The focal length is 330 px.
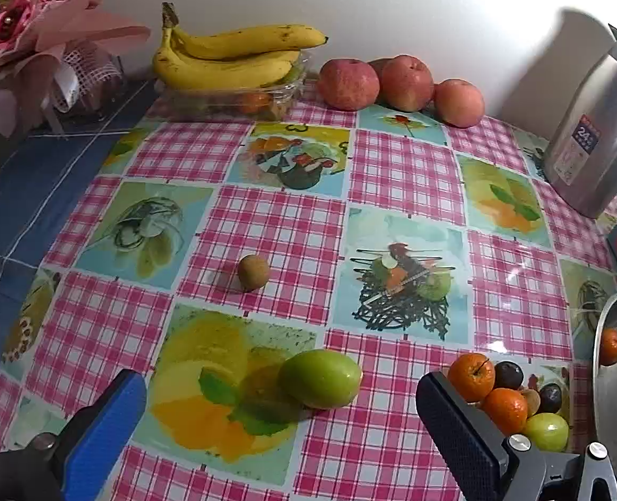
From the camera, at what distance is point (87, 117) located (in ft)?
1.292

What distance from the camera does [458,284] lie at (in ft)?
0.862

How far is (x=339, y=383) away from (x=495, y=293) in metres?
0.173

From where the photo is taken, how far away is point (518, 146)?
396mm

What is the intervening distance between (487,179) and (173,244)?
34.7 cm

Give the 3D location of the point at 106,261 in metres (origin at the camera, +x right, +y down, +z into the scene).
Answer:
(-0.186, 0.007, 0.260)

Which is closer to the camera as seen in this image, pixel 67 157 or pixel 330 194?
pixel 330 194

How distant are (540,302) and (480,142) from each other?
0.764ft

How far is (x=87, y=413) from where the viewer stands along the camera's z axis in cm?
6.7

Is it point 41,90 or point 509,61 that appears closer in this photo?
point 41,90

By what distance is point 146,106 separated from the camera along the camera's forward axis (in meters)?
0.410

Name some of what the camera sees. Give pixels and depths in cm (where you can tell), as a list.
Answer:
- bouquet (29, 25)
- small brown fruit (253, 273): 23.8 cm
- lone green fruit (319, 384): 18.5 cm

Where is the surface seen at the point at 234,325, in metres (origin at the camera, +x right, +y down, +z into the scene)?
(-0.055, 0.056, 0.236)

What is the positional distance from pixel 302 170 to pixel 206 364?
206 millimetres

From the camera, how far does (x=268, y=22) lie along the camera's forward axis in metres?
0.382

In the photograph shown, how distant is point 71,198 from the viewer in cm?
30.7

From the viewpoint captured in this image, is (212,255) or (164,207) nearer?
(212,255)

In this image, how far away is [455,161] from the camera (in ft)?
1.151
